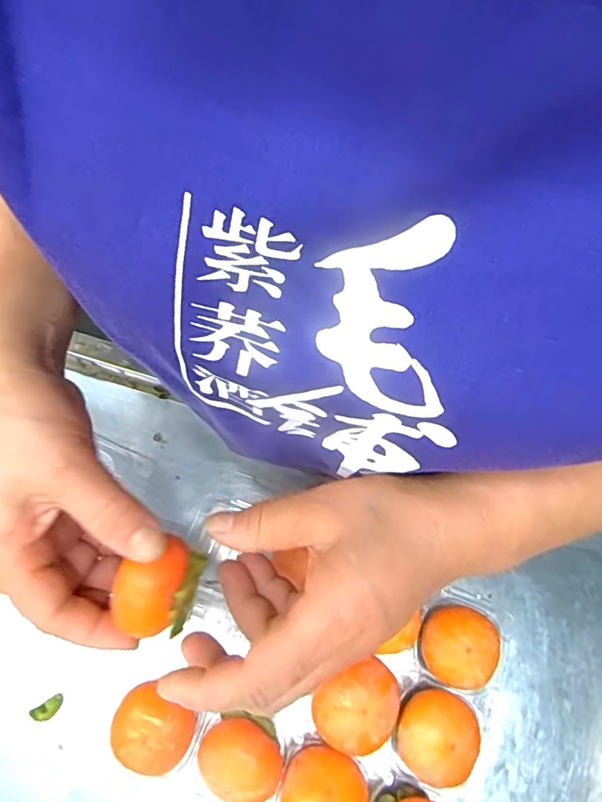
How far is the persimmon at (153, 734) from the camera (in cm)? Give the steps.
Endpoints: (175, 704), (125, 767)
Actual size ~ 4.9 cm
Size in pixels = sqrt((175 - 125)**2 + (767 - 704)**2) = 80 px
Focal length ~ 520 px
Distance from the camera = focal length * actual size / size in pixels = 520 * 4.9 / 80 = 31.9 cm
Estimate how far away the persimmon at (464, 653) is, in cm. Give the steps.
Endpoints: (459, 605), (460, 690)
Actual size ~ 5.5 cm
Size in pixels = sqrt((460 - 459)**2 + (690 - 605)**2) = 85 px
Distance from the camera = focal length * actual size / size in pixels = 520 * 5.5 / 85 = 33.6 cm
